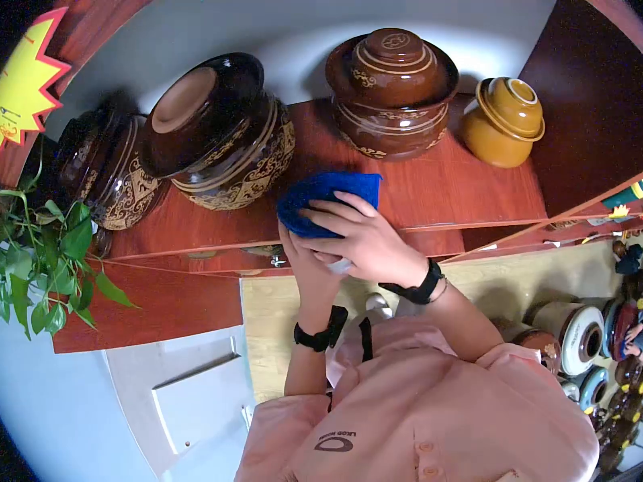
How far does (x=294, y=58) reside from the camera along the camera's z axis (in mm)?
369

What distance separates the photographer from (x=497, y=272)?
46.17 inches

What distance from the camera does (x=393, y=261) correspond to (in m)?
0.281

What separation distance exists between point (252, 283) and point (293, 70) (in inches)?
51.06

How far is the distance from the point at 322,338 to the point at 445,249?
2.005 feet

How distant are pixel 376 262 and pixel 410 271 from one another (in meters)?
0.043

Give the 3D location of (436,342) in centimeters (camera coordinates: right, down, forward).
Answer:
(22.0, 19.7, 41.3)

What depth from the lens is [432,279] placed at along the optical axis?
28.3cm

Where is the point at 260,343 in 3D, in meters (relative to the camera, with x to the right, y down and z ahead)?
(-0.409, 0.670, 1.489)

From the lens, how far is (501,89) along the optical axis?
0.242 meters

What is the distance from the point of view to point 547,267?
1.046 meters

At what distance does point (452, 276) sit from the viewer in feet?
4.153

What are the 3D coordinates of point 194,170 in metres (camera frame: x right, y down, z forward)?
(-0.140, -0.078, 0.239)

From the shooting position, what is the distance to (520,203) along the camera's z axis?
34.1 centimetres

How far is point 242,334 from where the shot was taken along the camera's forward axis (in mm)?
1519
